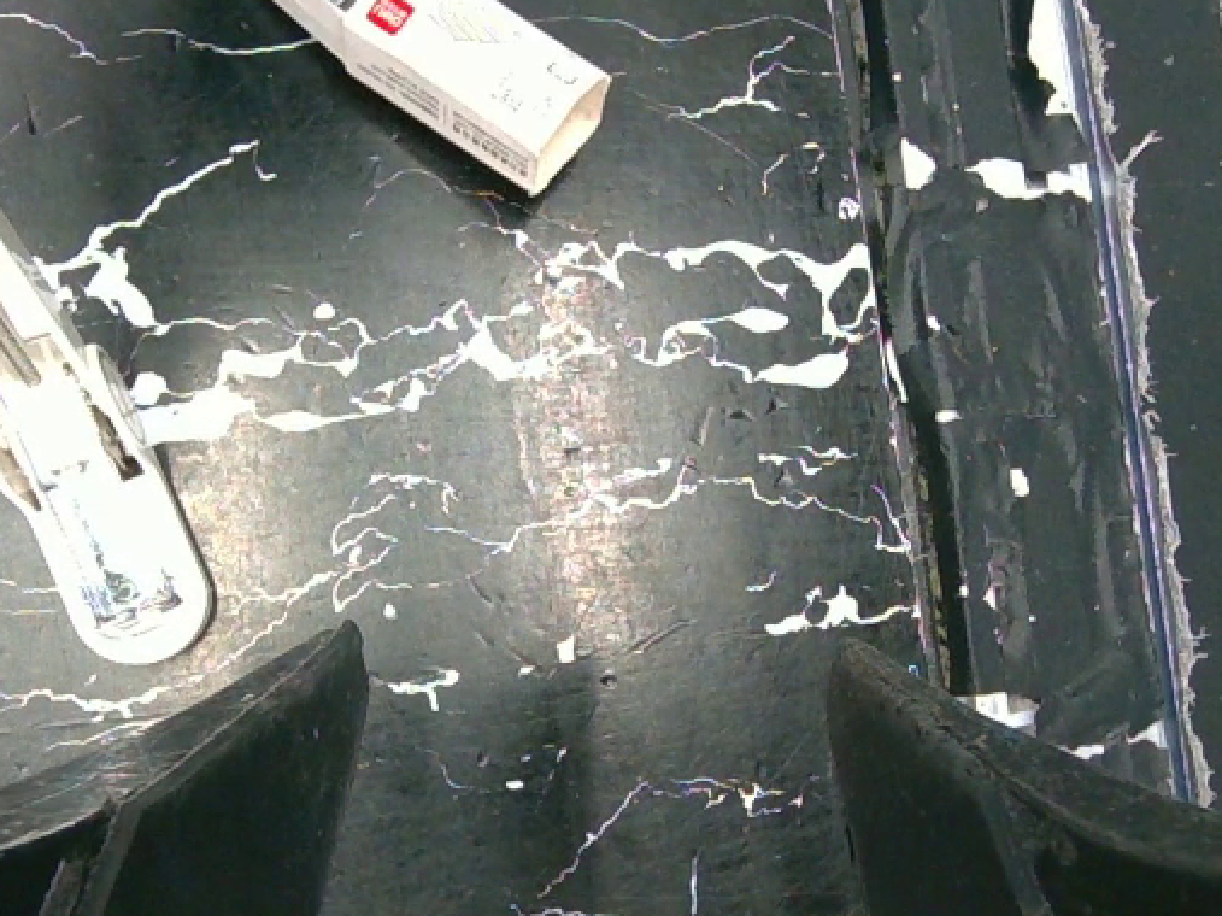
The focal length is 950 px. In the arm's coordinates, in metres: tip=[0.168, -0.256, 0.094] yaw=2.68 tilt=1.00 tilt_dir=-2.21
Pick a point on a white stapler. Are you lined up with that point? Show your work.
White stapler: pixel (30, 406)
Spot straight below the gripper: (508, 657)
Gap right in the image ≈ -0.101 m
Gap up in the image ≈ 0.050 m
Image right, in the arm's axes = (cos(yaw), sin(yaw)) = (cos(2.68), sin(2.68)) = (-0.895, 0.445)
Image up, in the arm's axes = (-sin(yaw), cos(yaw)) = (-0.445, -0.895)
Move = gap right × image right + gap up × image up = -0.101 × (-0.895, 0.445) + 0.050 × (-0.445, -0.895) = (0.068, -0.090) m
New position = tip + move = (0.168, -0.256) + (0.068, -0.090) = (0.236, -0.346) m
Length of the move = √(0.068² + (-0.090)²) = 0.113 m
Lined up (within 0.02 m)? 0.113 ≥ 0.02, so no
